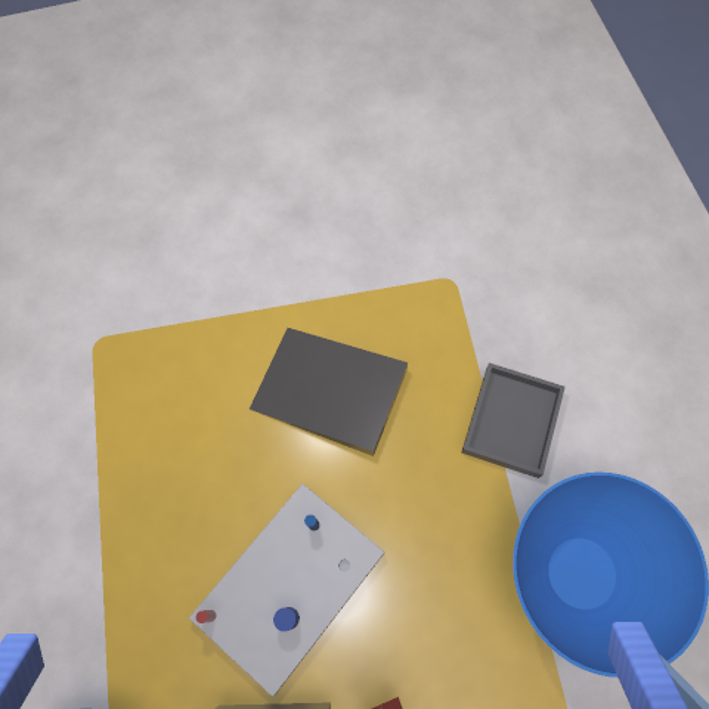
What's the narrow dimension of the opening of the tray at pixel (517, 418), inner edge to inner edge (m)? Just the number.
0.064
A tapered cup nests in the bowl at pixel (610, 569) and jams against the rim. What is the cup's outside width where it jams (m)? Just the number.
0.139
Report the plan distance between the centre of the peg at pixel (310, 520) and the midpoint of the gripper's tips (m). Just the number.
0.080
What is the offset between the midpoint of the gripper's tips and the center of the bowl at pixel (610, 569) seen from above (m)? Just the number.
0.183
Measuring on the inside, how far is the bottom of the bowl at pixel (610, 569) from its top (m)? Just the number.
0.072
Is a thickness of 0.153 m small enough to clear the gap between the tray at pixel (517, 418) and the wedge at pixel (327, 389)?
no
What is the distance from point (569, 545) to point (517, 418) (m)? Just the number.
0.117
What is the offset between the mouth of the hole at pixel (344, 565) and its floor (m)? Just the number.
0.006
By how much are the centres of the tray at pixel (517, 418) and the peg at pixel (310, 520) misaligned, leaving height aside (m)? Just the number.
0.199
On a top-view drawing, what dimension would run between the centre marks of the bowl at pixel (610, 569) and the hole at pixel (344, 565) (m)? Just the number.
0.199
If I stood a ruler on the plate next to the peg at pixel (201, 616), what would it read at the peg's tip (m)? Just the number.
0.028
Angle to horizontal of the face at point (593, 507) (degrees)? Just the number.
57
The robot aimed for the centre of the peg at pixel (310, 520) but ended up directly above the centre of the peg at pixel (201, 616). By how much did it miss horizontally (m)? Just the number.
0.107
